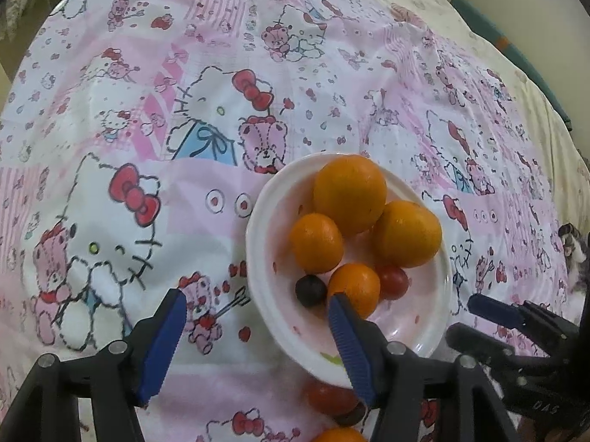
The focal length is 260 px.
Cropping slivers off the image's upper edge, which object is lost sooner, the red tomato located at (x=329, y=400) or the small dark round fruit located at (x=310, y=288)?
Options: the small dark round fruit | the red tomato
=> the small dark round fruit
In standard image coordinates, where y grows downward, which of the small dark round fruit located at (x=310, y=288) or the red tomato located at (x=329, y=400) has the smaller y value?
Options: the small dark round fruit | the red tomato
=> the small dark round fruit
